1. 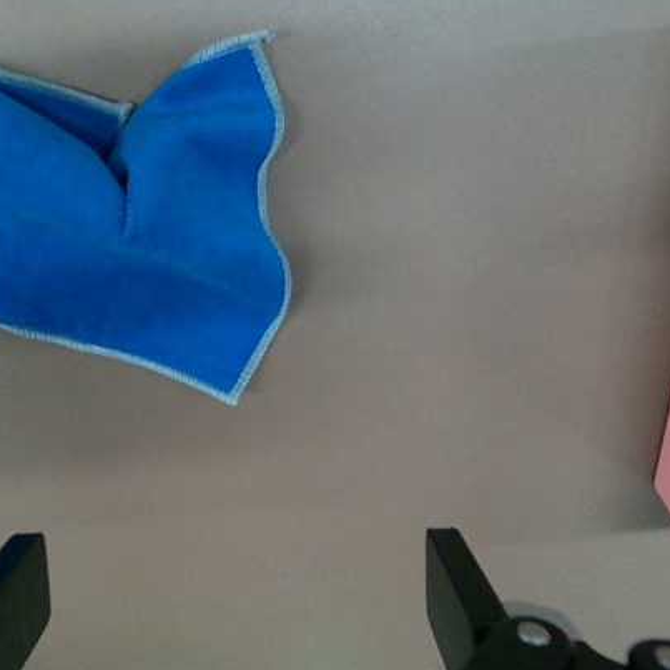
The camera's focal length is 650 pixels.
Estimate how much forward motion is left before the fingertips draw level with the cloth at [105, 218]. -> 13.7 cm.
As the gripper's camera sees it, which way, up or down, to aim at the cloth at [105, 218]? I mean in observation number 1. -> Up.
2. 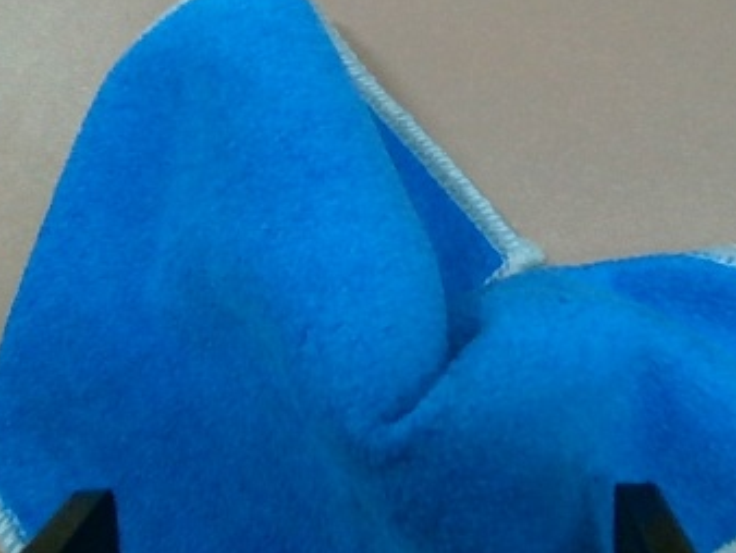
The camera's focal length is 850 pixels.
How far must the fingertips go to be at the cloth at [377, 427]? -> 3.1 cm.
